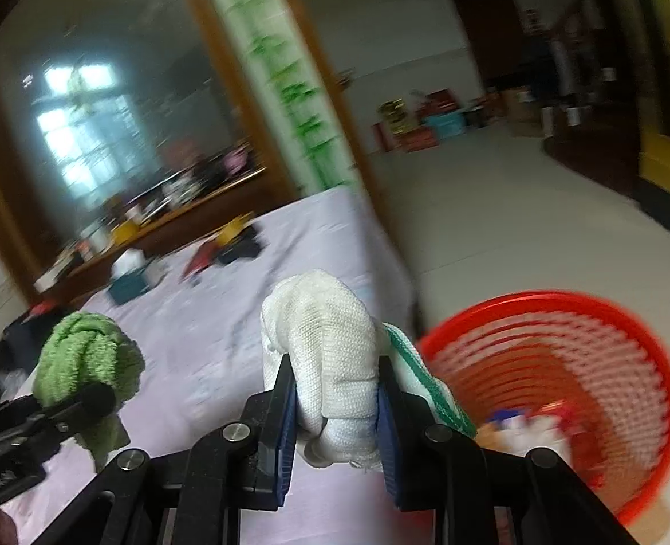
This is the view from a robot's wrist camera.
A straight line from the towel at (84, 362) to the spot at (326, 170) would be 110.2 centimetres long.
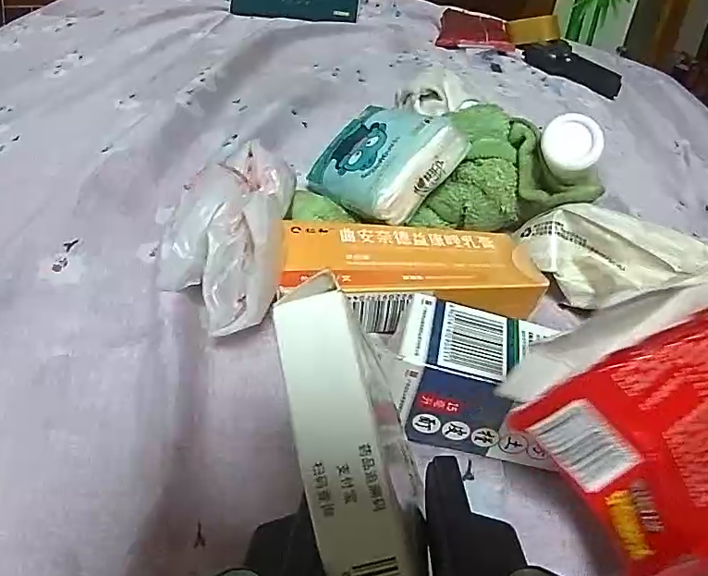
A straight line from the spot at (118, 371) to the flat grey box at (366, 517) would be 13.6 centimetres long.
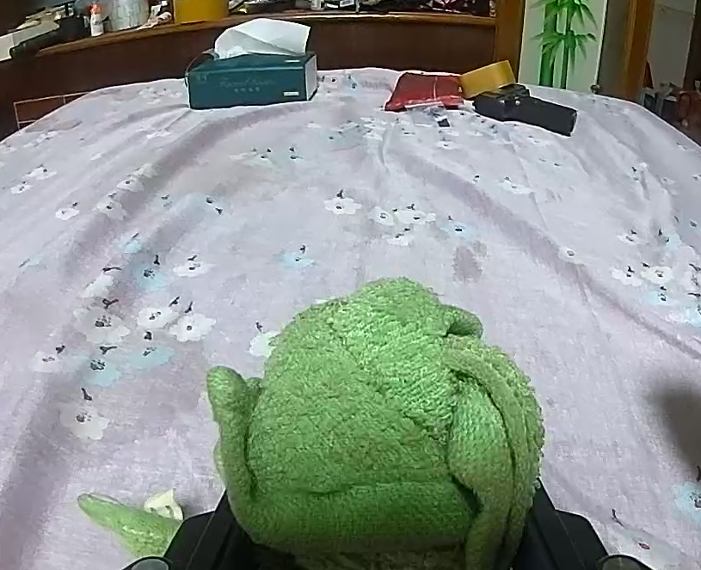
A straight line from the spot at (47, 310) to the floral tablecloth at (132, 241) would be 6.6 centimetres long.
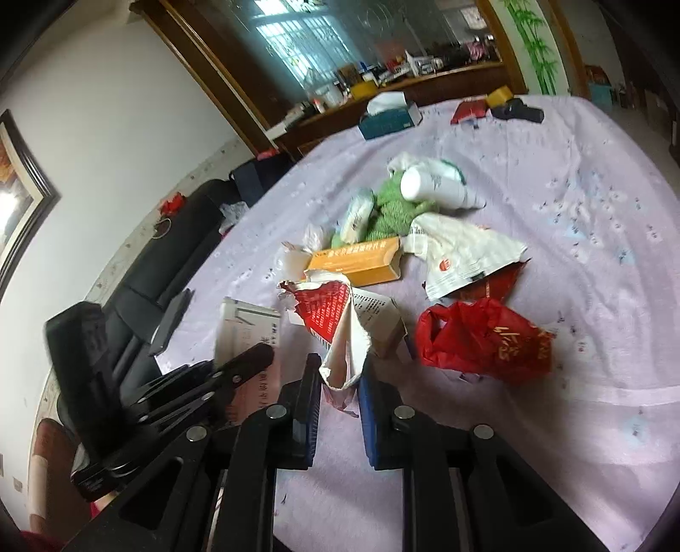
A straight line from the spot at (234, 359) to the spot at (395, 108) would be 63.3 centimetres long.
